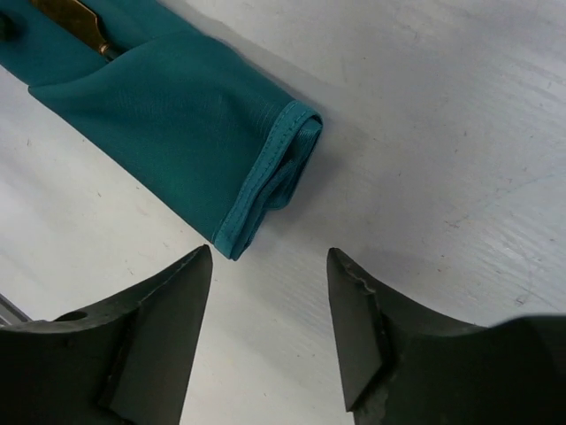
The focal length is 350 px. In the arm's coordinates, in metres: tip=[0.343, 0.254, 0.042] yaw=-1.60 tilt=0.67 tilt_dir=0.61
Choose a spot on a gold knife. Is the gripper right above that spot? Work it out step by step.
Gold knife: pixel (72, 15)
Where the gripper would land: (293, 234)
Gap right in the picture ~ -0.109 m
Gap up in the picture ~ 0.100 m
Picture right, in the arm's axes = (cos(yaw), sin(yaw)) = (cos(-1.60), sin(-1.60)) = (-0.029, -1.000)
Picture up, in the arm's axes = (-sin(yaw), cos(yaw)) = (1.000, -0.029)
Move = gap right * picture right + gap up * picture up = -0.109 * (-0.029, -1.000) + 0.100 * (1.000, -0.029) = (0.103, 0.106) m
Goal = tip + move = (0.343, 0.254) + (0.103, 0.106) = (0.446, 0.360) m
Distance to move = sqrt(0.103**2 + 0.106**2) = 0.148 m
Lined up (within 0.02 m)? 0.148 >= 0.02, so no
